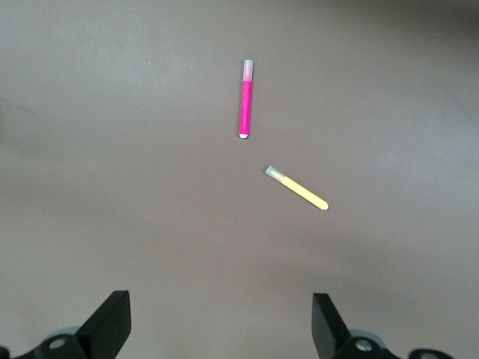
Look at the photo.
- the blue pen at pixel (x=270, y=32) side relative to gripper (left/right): blue pen not found
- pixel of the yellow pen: (x=296, y=189)
